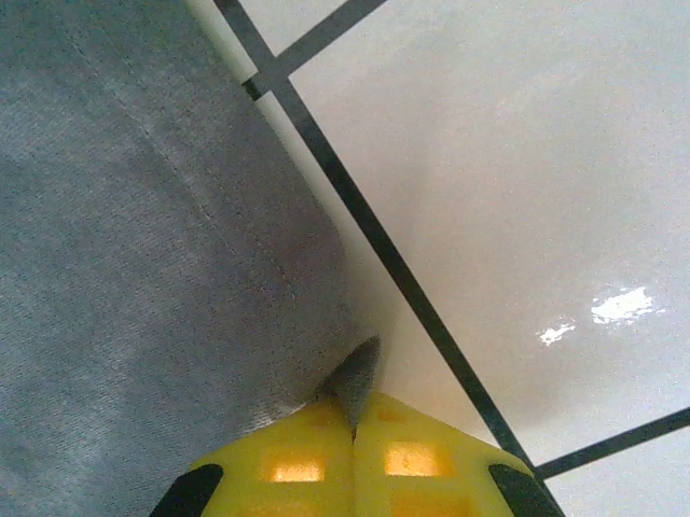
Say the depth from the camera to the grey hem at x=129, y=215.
About 8.5 cm
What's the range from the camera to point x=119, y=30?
About 7.8 cm
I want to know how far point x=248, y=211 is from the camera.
About 8.2 cm
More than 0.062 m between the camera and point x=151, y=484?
Yep
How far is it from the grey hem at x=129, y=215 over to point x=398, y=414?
About 6.6 cm
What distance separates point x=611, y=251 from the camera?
About 7.8 cm
